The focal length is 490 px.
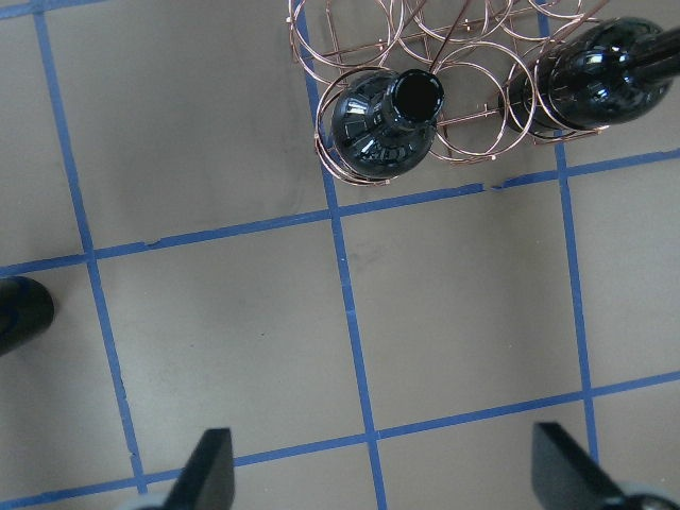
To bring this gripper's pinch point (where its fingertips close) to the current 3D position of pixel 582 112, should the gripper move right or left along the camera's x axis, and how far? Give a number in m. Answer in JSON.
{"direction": "right", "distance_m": 0.158}

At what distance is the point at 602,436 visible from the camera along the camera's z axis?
53.8 cm

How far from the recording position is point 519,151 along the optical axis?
0.498 m

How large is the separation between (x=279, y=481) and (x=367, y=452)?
0.321 ft

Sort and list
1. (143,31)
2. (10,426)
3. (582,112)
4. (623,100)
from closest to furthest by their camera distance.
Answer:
1. (623,100)
2. (582,112)
3. (143,31)
4. (10,426)

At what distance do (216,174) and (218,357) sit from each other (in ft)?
0.608

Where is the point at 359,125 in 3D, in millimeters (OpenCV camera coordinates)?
(8, -81, 315)

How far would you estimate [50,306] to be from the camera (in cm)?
48.4

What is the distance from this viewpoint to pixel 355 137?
1.049 feet

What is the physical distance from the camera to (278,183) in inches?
19.18

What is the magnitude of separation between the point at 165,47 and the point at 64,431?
399 millimetres

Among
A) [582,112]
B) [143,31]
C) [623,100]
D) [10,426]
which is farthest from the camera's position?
[10,426]

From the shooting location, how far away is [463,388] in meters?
0.522

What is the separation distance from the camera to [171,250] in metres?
0.488

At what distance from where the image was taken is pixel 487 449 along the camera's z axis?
53.1 cm

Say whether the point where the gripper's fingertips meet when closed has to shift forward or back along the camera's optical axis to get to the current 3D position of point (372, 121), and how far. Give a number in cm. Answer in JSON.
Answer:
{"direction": "forward", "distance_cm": 14.4}

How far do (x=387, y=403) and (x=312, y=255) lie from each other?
176mm

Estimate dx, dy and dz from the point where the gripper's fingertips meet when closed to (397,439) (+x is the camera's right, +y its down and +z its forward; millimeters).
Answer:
(44, 140, 364)

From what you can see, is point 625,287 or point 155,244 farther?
point 625,287

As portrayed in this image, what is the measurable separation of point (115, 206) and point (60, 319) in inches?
5.01

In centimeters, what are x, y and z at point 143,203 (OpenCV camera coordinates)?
(-19.9, -4.8, 48.2)

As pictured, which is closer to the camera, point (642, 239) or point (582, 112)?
point (582, 112)

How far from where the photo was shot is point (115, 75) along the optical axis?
467 millimetres

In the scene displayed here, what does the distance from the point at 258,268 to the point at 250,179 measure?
0.293 feet

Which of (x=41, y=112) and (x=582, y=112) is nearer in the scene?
(x=582, y=112)

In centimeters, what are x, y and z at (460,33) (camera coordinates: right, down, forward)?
(11.3, -21.6, 48.3)

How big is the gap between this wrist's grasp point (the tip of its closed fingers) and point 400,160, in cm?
20.3
